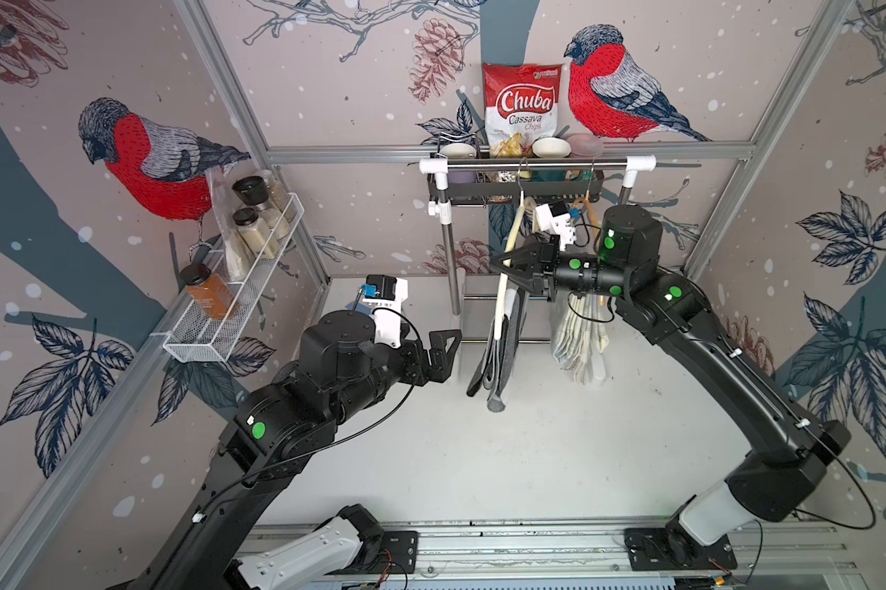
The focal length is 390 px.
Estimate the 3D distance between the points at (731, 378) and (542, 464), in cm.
51.0
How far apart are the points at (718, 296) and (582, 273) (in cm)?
82.6
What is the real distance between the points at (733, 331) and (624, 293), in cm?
77.9
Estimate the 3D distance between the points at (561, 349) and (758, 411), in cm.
41.3
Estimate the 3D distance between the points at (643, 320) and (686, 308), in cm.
5.8
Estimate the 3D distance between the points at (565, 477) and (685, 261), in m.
0.82
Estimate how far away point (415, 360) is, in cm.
49.0
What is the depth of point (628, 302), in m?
0.48
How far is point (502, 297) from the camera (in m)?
0.57
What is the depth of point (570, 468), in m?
0.85
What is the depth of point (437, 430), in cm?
93.1
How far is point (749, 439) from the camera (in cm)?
45.1
